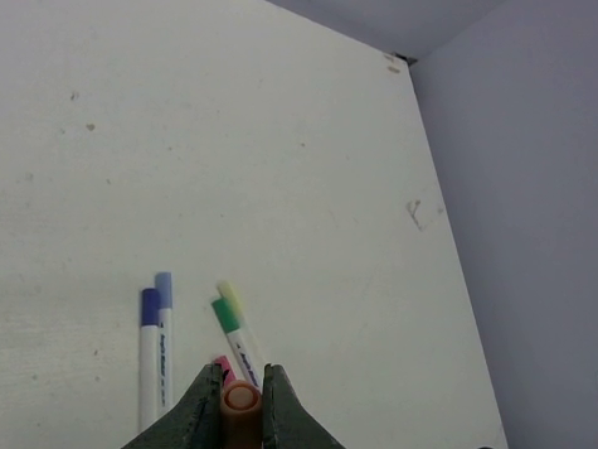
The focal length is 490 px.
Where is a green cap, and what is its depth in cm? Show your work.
Position in the image: (227, 318)
Edges: (217, 299), (233, 331)
Span in pixels = √((233 − 217)² + (331 − 299)²) = 36 px
Actual span ≈ 3.1 cm
Distance = focal length × actual span ÷ span in pixels = 490 × 3.1 ÷ 36 = 42.2 cm
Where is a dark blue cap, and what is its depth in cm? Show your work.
Position in the image: (149, 318)
Edges: (149, 325), (150, 288)
Span in pixels = √((150 − 149)² + (325 − 288)²) = 37 px
Actual span ≈ 2.9 cm
Distance = focal length × actual span ÷ span in pixels = 490 × 2.9 ÷ 37 = 38.4 cm
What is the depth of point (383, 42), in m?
0.75
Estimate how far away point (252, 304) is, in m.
0.46
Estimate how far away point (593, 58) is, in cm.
63.9
